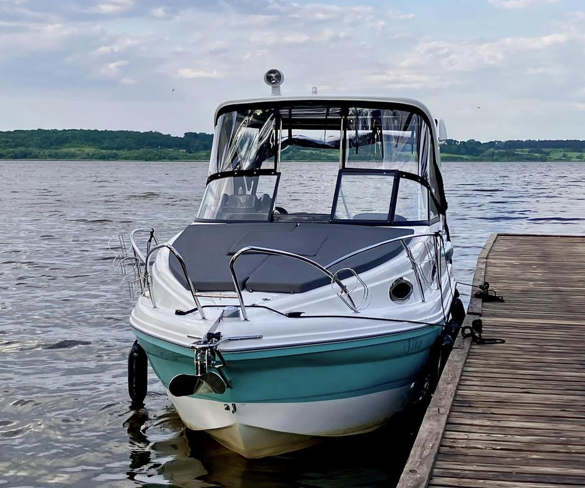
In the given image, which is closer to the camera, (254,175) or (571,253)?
(254,175)

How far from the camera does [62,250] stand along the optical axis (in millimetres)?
21172

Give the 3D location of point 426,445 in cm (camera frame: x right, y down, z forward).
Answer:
(92, 138, 527)

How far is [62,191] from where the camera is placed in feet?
184

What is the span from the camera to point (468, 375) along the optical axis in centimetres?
712

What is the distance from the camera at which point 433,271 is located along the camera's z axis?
7.80 m

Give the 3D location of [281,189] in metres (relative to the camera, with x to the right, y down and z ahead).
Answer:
(-0.13, -0.60, 8.55)

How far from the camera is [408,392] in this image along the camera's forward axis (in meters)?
7.06

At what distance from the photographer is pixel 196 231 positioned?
779 cm

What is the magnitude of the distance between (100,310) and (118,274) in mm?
3990

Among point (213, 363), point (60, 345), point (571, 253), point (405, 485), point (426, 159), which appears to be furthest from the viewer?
point (571, 253)

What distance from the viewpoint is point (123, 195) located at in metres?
51.5

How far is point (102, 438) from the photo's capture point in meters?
7.80

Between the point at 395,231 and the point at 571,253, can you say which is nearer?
the point at 395,231

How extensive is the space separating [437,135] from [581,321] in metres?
2.92

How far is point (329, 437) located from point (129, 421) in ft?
9.00

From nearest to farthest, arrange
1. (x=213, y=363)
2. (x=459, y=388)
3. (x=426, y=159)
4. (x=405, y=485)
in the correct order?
1. (x=405, y=485)
2. (x=213, y=363)
3. (x=459, y=388)
4. (x=426, y=159)

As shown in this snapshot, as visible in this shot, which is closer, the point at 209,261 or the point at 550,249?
the point at 209,261

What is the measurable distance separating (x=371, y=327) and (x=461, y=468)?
1.46 meters

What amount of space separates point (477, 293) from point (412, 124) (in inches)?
131

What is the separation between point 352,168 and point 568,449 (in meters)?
3.89

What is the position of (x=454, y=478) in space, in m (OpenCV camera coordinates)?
(1.03, 1.49, 4.90)

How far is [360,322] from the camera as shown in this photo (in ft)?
20.1
